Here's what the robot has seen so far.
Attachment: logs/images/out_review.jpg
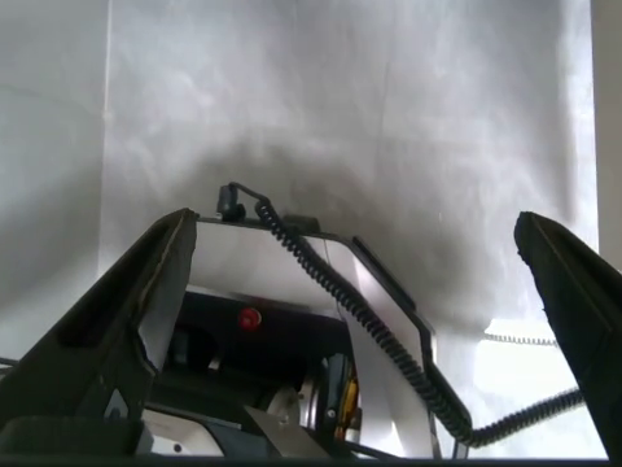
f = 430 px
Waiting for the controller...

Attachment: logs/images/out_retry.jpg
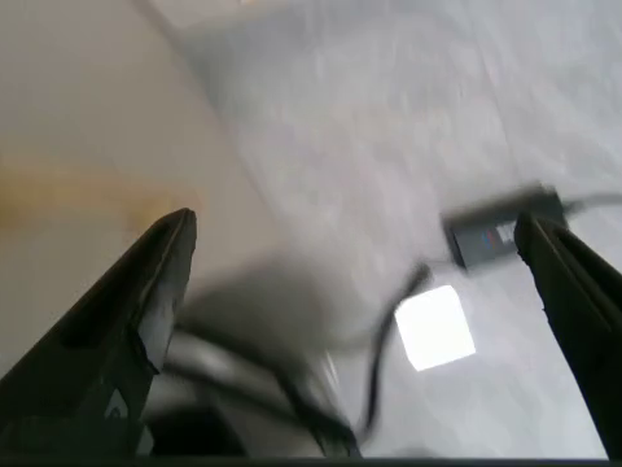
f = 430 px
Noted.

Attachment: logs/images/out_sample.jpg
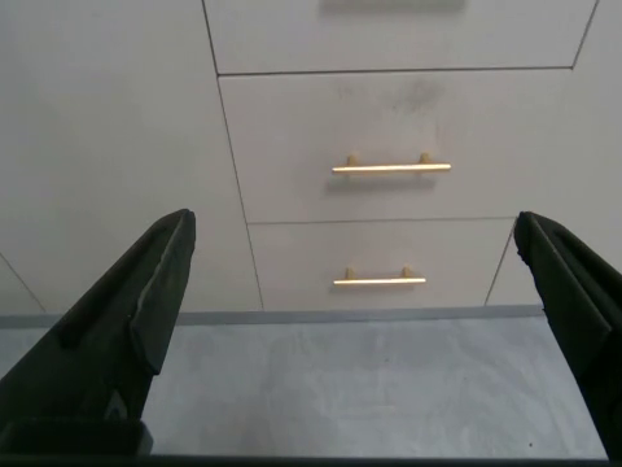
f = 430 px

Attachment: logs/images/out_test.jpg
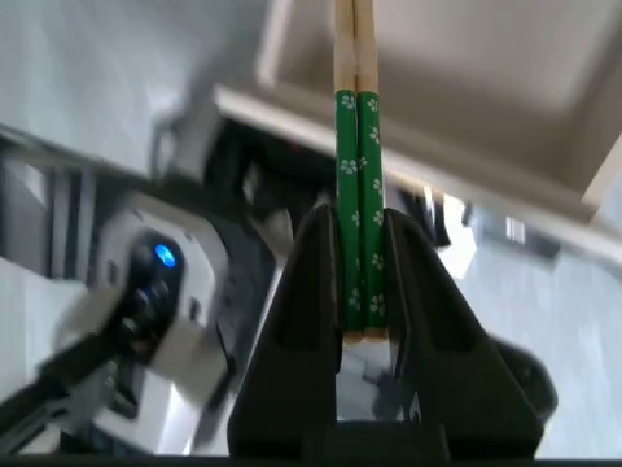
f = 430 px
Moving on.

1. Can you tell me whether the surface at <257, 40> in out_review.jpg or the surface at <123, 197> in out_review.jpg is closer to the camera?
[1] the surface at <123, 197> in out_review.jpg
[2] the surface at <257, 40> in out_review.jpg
[2]
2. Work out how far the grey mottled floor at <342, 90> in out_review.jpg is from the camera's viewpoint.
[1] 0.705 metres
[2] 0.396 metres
[1]
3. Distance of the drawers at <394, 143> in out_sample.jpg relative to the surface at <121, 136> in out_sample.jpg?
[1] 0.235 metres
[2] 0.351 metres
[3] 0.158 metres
[2]
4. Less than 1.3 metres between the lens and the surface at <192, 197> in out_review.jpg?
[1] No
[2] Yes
[2]
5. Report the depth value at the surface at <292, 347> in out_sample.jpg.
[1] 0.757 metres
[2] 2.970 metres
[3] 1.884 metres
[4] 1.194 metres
[1]
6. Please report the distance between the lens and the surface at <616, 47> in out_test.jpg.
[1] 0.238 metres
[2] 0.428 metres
[2]
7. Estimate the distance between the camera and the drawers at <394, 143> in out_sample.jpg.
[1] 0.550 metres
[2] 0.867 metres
[1]
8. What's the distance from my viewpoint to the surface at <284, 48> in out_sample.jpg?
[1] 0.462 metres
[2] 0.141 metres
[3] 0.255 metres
[1]
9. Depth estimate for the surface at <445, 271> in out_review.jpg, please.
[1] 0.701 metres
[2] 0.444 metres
[1]
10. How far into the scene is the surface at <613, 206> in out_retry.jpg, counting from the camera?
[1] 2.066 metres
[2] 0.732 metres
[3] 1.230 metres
[2]
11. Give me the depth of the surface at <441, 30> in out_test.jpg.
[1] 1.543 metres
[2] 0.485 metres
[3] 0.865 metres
[2]
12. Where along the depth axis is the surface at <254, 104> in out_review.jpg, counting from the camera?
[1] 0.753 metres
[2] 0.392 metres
[1]
